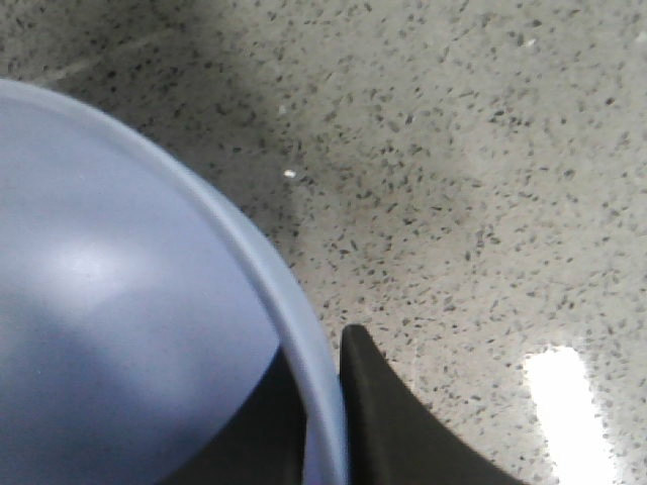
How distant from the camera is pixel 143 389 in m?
0.162

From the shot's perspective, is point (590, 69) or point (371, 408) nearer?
point (371, 408)

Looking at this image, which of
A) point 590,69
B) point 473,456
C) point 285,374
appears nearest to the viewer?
point 473,456

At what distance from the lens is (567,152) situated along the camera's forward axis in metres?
0.161

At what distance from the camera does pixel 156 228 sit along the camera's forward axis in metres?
0.159

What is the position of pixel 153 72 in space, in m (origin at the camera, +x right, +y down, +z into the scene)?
(-0.059, -0.054, 0.169)

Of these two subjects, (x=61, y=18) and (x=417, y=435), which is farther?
(x=61, y=18)

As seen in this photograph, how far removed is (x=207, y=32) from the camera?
0.166 m

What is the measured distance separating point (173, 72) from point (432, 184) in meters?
0.095

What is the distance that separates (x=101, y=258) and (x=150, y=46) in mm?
73

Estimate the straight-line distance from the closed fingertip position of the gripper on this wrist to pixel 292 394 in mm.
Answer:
34

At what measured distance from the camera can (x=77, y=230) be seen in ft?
0.527

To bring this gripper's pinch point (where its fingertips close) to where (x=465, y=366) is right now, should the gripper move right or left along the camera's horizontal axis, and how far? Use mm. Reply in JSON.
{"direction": "right", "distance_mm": 46}

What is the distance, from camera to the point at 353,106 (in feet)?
0.540

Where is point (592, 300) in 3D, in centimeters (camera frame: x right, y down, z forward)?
(8.7, 2.3, 16.4)

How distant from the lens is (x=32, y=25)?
0.172m

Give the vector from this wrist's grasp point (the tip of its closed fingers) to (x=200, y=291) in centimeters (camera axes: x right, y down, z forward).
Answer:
(-4.2, -1.2, 4.4)

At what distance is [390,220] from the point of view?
0.167 m

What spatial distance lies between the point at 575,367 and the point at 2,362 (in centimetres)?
18.8

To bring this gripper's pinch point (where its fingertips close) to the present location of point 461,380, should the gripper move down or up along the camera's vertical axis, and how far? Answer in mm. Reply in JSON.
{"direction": "down", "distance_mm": 19}

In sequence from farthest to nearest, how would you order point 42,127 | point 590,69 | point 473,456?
point 590,69 > point 42,127 > point 473,456

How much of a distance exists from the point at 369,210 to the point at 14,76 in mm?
132

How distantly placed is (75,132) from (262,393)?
0.088 m

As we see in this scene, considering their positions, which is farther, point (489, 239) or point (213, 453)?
point (489, 239)

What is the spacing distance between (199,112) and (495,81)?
0.098 m

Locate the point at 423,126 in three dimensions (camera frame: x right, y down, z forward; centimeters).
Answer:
(3.2, -3.5, 16.4)

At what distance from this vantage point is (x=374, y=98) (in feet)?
0.538
